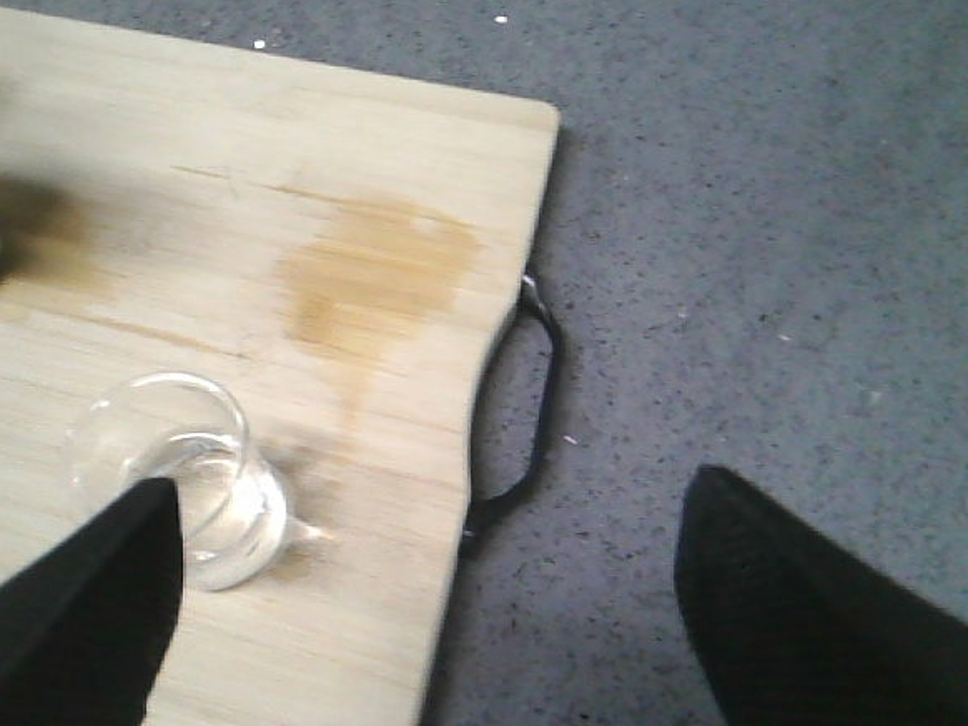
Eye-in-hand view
need to line the fingers up with the brown stain located at [386, 267], which way, left or right?
1) right 2) left
Answer: 2
how far forward along the tool axis is the brown stain located at [386, 267] relative to the finger tips
1) 4.5 in 2) 7.9 in
Answer: 2
